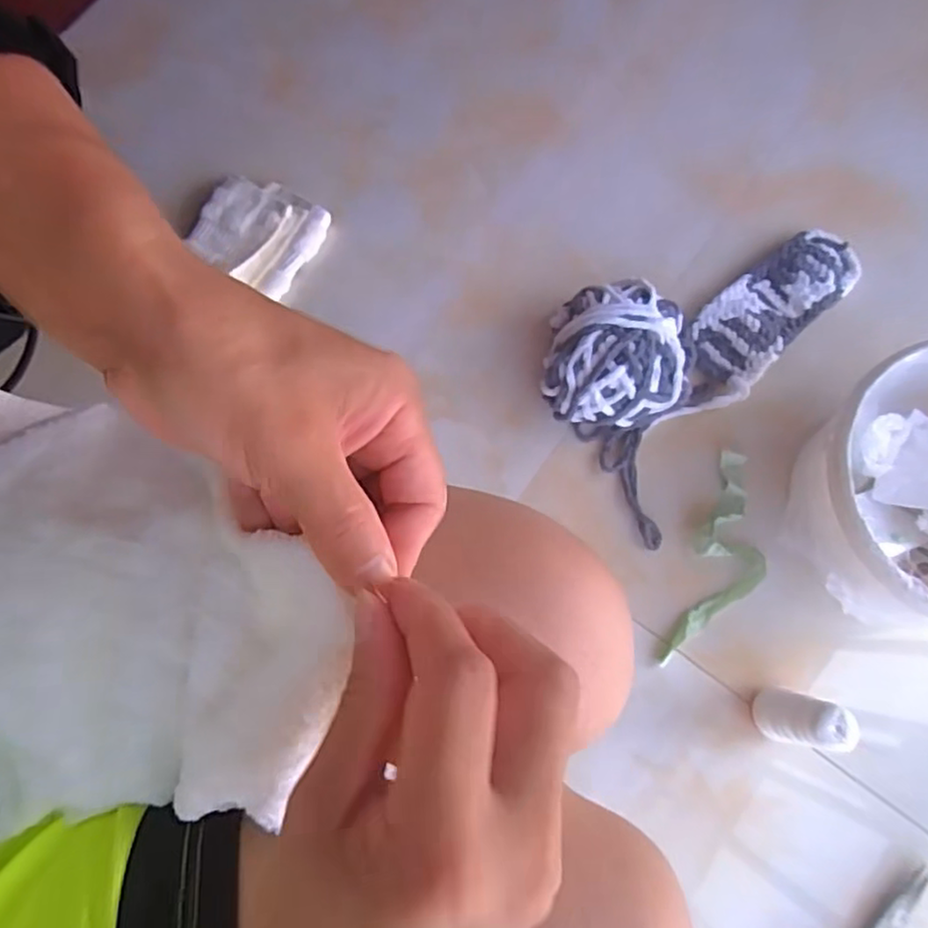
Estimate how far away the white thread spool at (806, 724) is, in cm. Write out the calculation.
Edge pixels: (751, 709), (860, 733)
Actual size ≈ 9.3 cm
Size in pixels = √((860 - 751)² + (733 - 709)²) = 112 px
Focal length ≈ 680 px
Distance from the camera = focal length · actual size / size in pixels = 680 · 9.3 / 112 = 56.5 cm
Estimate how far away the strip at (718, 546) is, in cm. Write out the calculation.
Edge pixels: (730, 450), (662, 666)
Actual size ≈ 21.5 cm
Size in pixels = √((730 - 662)² + (666 - 450)²) = 226 px
Distance from the camera = focal length · actual size / size in pixels = 680 · 21.5 / 226 = 64.7 cm
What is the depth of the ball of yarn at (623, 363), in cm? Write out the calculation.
Edge pixels: (623, 280), (623, 430)
Actual size ≈ 14.8 cm
Size in pixels = 430 - 280 = 150 px
Distance from the camera = focal length · actual size / size in pixels = 680 · 14.8 / 150 = 67.1 cm
